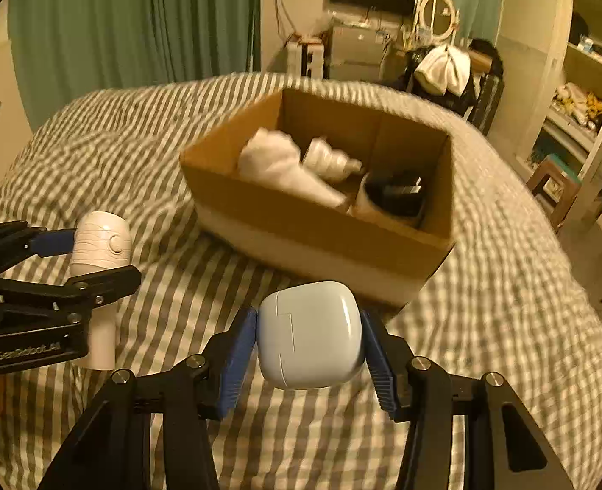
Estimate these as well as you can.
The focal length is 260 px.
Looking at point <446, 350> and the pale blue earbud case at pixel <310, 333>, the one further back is point <446, 350>.
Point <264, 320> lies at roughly 10.9 centimetres from the camera.
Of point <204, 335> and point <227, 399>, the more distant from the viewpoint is point <204, 335>.
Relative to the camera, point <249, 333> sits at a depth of 10.2 centimetres.
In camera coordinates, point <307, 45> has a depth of 145.1 centimetres.
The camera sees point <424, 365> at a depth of 6.9 centimetres.
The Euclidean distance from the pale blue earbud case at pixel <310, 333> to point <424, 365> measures 4.8 centimetres.
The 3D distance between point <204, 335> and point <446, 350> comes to 22.8 centimetres.
